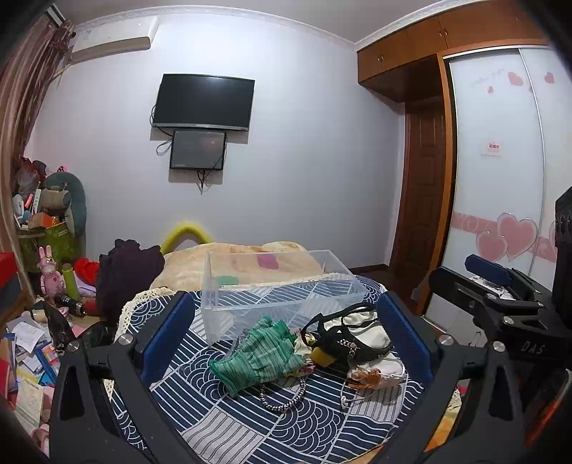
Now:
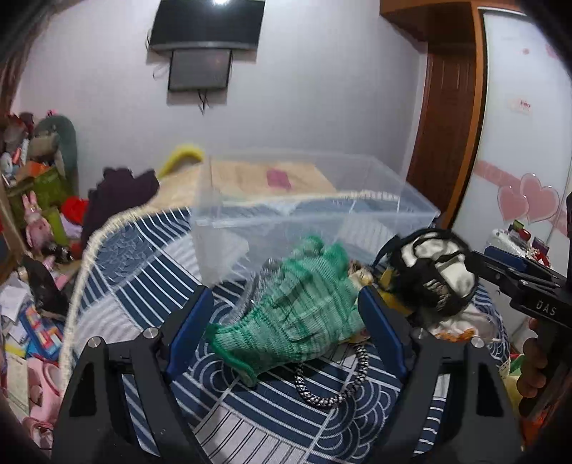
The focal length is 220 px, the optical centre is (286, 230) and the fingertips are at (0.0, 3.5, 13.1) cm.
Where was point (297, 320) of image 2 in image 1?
[256, 359]
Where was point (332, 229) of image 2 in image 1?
[294, 308]
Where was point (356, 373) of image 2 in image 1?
[297, 394]
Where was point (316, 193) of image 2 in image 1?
[290, 278]
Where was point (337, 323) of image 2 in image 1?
[280, 362]
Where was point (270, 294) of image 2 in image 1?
[243, 346]
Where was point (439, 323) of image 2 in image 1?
[357, 366]
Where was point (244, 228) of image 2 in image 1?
[231, 312]
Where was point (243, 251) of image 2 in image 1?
[231, 324]
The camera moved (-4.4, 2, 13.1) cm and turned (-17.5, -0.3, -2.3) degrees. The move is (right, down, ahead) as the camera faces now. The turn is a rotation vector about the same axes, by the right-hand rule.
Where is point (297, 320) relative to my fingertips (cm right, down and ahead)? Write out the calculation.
Same point in image 1: (256, 359)
Lens distortion: too large to triangulate
Estimated depth ~ 12.4 cm
Right of the camera ~ 0.7 cm
Down from the camera ~ 5.4 cm
Offset = (right, down, depth) - fingertips = (0.7, 5.4, 12.4) - (0.0, 3.5, 13.1) = (0.7, 1.9, -0.7) cm
Between the fingers? maybe
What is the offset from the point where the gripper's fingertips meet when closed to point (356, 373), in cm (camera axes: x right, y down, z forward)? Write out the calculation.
Same point in image 1: (297, 394)
Lens distortion: too large to triangulate
Estimated depth ~ 13.9 cm
Right of the camera ~ 5.5 cm
Down from the camera ~ 11.2 cm
Offset = (right, down, depth) - fingertips = (5.5, 11.2, 13.9) - (0.0, 3.5, 13.1) = (5.5, 7.7, 0.8) cm
Between the fingers? no
